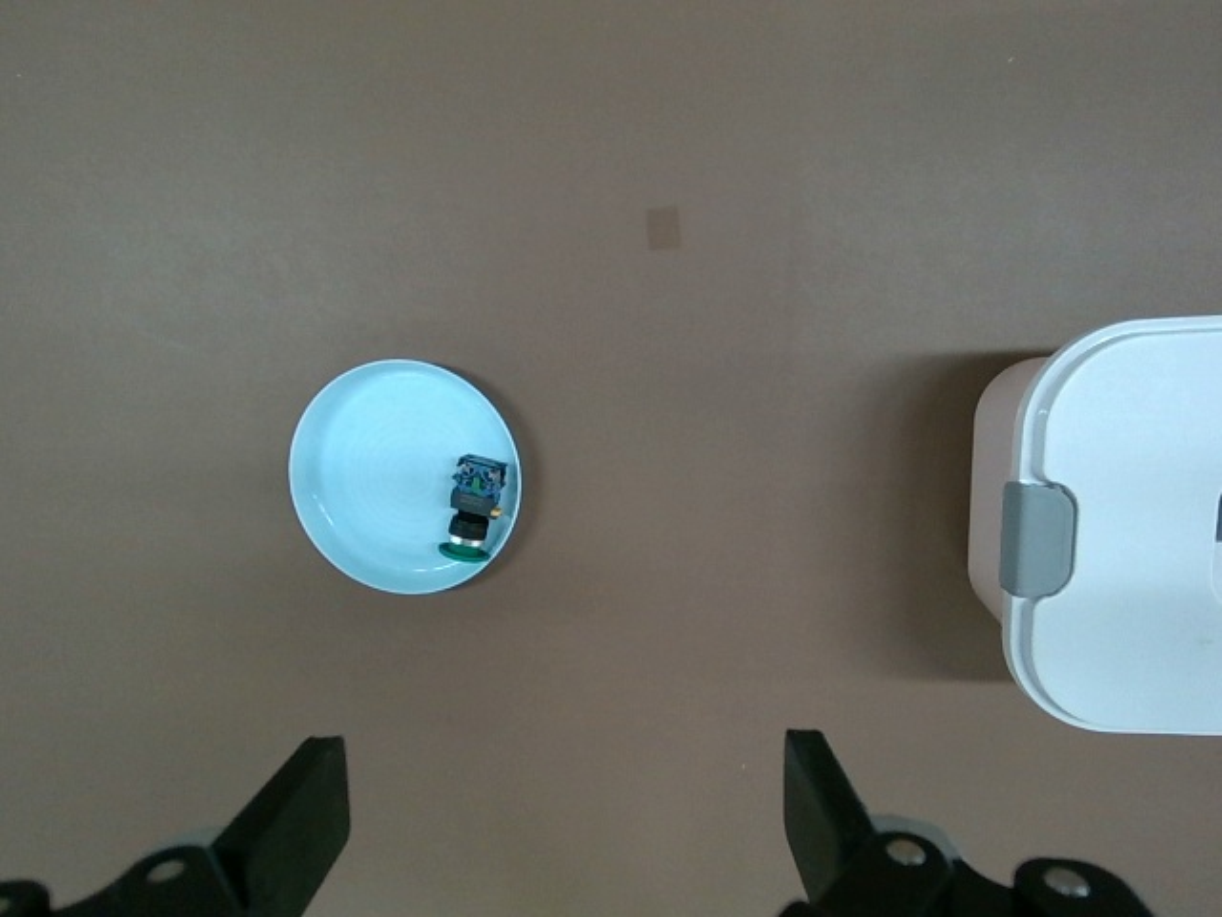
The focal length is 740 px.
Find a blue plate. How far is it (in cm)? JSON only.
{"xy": [363, 478], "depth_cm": 59.0}
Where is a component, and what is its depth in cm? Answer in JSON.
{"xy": [472, 507], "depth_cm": 55.7}
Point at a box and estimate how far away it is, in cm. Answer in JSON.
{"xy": [1127, 612], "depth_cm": 41.3}
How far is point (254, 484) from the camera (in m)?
0.602
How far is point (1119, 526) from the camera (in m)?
0.407
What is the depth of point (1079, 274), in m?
0.527
